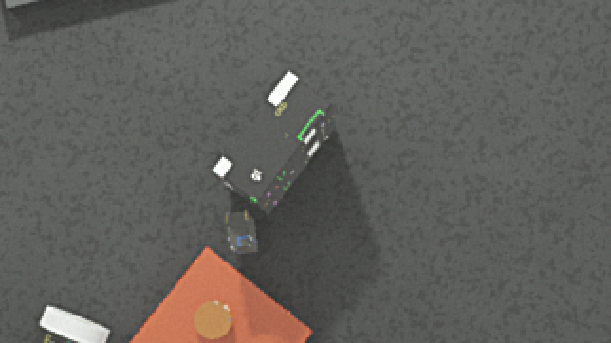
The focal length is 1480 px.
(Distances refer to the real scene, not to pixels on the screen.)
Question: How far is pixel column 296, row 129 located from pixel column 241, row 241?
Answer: 10.2 centimetres.

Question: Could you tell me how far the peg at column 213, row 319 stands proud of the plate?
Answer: 1.6 centimetres.

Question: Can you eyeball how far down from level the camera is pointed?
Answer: 84°.

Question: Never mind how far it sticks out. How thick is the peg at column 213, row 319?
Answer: 3.0 centimetres.

